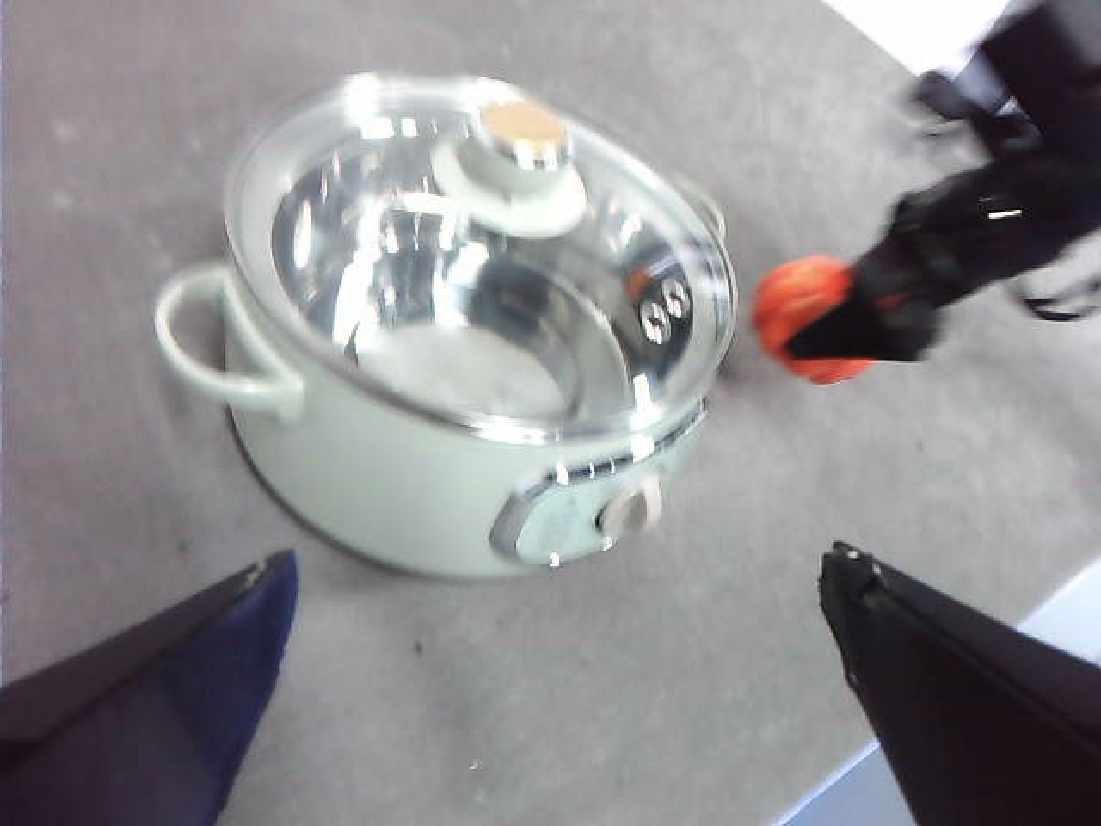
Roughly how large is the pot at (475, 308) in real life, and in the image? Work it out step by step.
True size: about 23.0 cm
Opposite edges: (225, 202), (685, 458)
Size in the image = sqrt((685 - 225)^2 + (458 - 202)^2) = 526 px
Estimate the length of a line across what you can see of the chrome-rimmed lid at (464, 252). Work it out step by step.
True size: about 23.1 cm
Opposite edges: (253, 138), (707, 384)
Size in the image = sqrt((707 - 253)^2 + (384 - 138)^2) = 516 px
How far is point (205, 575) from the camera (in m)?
0.377
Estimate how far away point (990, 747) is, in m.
0.092
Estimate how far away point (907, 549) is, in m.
0.509
